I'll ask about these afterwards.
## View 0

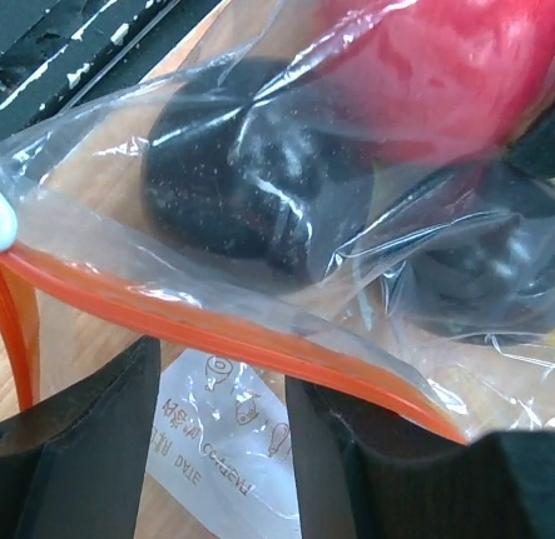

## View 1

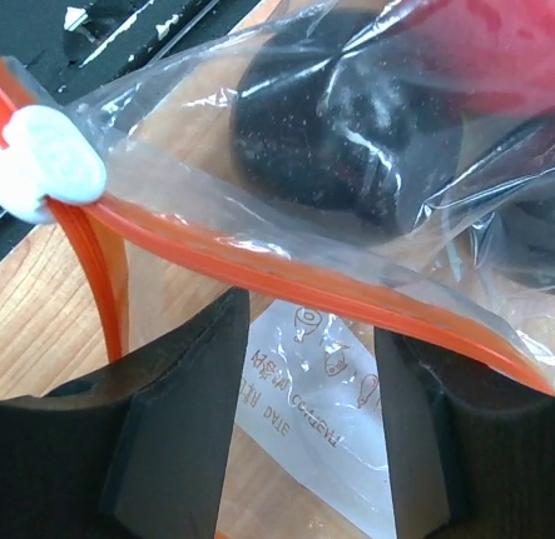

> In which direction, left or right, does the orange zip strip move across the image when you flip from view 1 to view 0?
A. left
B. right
A
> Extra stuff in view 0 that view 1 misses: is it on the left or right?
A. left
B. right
B
